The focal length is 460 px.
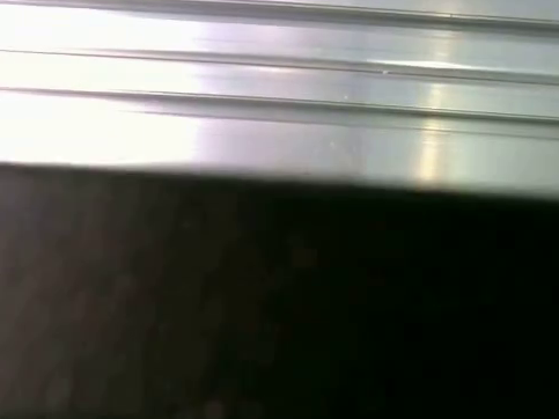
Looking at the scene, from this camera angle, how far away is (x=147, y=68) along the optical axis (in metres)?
0.180

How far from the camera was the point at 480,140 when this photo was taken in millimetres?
177

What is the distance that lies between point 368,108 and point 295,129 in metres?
0.029

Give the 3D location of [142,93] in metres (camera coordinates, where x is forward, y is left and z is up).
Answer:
(0.180, 0.054, 0.045)

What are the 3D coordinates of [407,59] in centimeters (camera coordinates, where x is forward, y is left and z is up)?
(18.4, -5.0, 5.8)

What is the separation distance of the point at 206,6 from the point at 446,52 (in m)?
0.095

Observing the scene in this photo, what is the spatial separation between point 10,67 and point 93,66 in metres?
0.033

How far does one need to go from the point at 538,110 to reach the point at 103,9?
17.2 cm

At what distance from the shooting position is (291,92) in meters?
0.181

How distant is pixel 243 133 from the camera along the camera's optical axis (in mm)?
176

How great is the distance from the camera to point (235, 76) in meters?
0.181

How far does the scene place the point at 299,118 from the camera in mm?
178

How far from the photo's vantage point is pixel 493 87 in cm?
18.2

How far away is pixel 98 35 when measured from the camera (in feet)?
0.592

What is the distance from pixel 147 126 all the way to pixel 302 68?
64 millimetres

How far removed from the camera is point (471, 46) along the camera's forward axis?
185 millimetres

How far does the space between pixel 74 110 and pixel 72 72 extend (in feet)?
0.051

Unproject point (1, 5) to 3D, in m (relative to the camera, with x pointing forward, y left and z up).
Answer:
(0.180, 0.111, 0.081)
